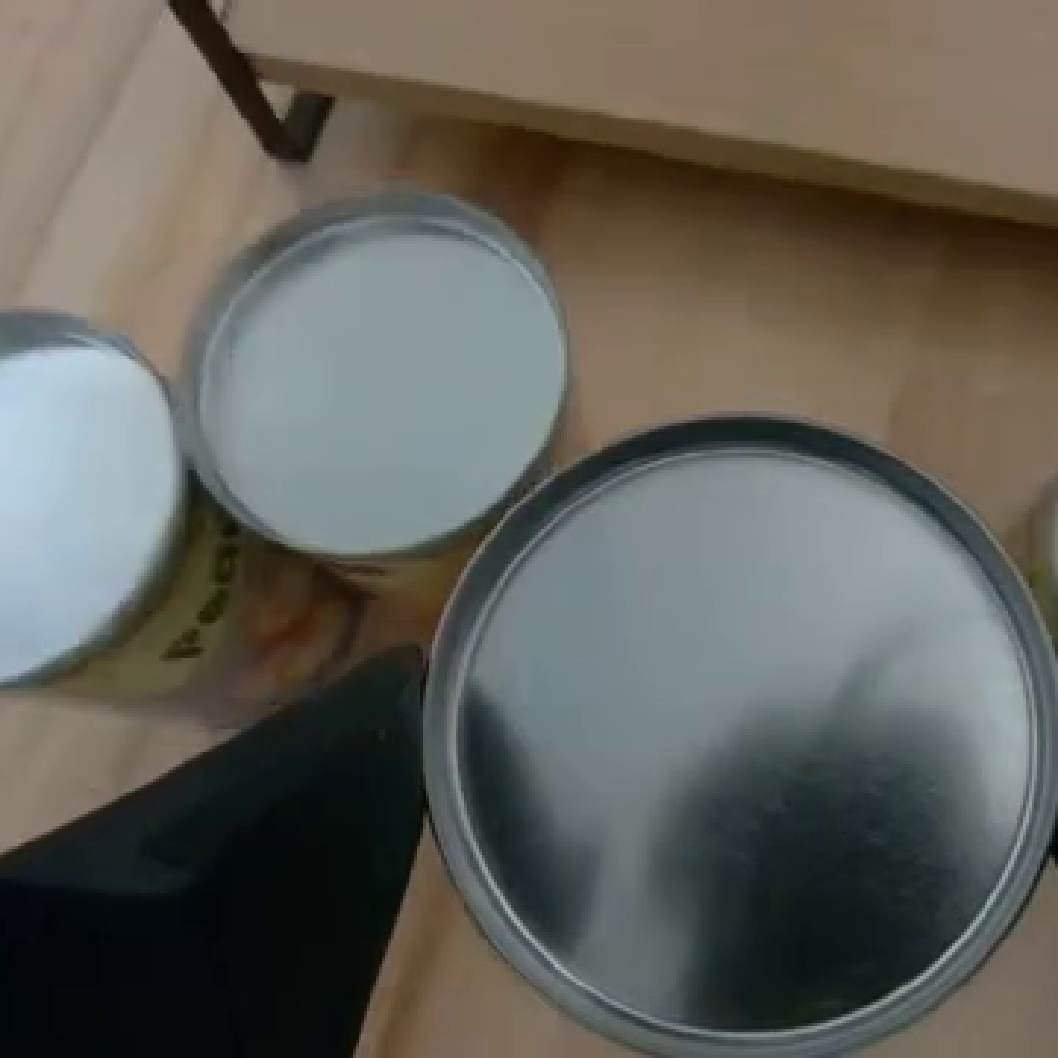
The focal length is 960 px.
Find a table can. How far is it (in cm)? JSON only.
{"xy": [22, 556], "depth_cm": 14.7}
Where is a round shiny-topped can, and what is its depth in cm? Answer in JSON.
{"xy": [747, 706], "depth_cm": 9.5}
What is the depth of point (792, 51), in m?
0.231
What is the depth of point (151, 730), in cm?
23.1
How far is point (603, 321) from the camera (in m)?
0.258
